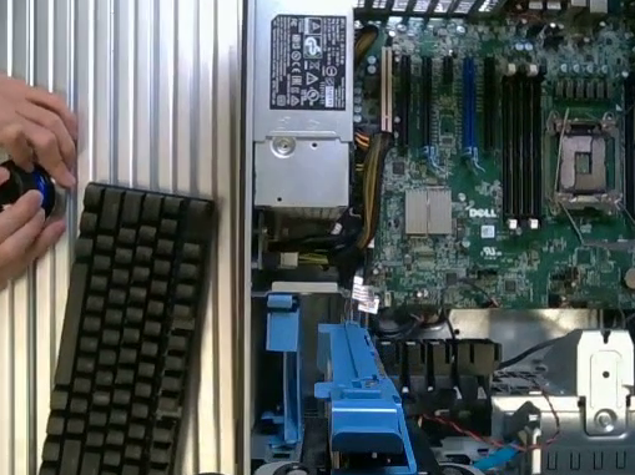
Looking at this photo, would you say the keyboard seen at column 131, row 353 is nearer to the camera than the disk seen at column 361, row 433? no
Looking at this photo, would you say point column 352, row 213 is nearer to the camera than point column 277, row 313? no
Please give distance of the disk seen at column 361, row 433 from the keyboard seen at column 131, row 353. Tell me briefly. Estimated: 0.399 metres.
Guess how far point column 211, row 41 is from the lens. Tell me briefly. Estimated at 0.498 metres.
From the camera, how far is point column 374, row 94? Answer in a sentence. Its depth is about 0.476 metres.
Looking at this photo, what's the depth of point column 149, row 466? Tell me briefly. 0.453 metres or so.
